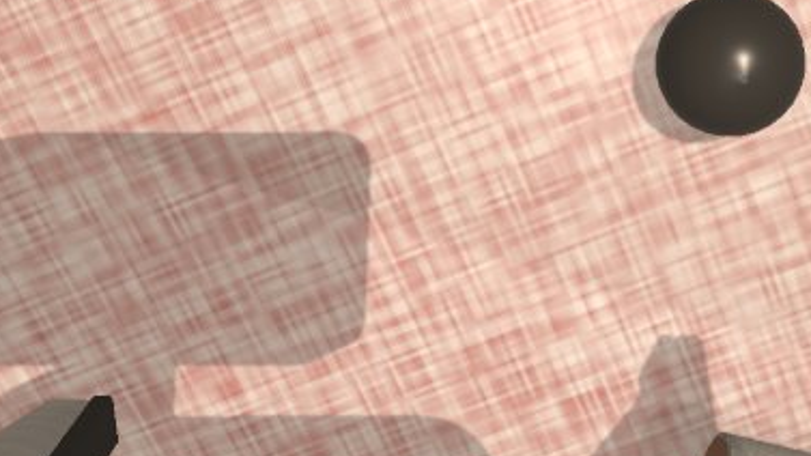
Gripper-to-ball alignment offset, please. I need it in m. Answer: Move 0.032 metres right and 0.023 metres up to align with the ball.
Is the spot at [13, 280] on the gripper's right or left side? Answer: Easy: left.
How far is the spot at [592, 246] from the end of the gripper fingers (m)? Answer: Something like 0.099 metres.
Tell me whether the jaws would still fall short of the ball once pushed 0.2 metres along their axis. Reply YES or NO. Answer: NO
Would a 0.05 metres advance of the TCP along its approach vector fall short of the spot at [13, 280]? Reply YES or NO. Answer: YES
